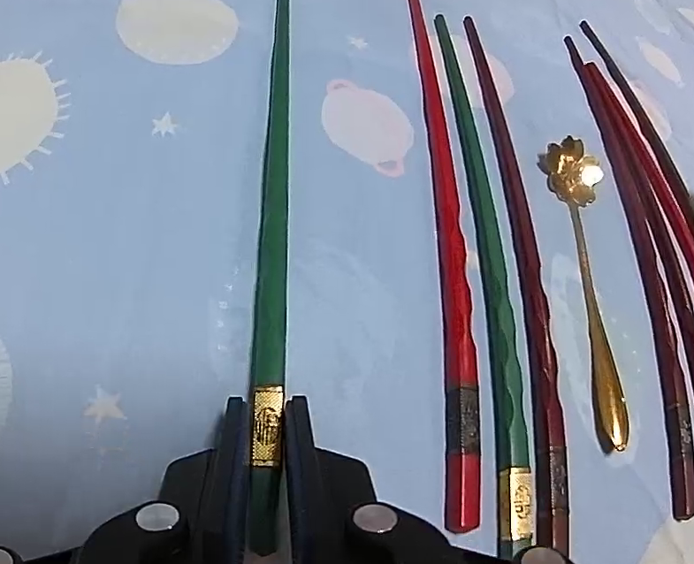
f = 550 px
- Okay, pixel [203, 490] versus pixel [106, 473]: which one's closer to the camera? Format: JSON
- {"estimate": "pixel [203, 490]"}
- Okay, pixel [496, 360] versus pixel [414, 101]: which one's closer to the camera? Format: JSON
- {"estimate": "pixel [496, 360]"}
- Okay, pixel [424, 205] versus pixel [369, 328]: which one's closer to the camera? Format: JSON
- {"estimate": "pixel [369, 328]"}
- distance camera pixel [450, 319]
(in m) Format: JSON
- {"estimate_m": 0.156}
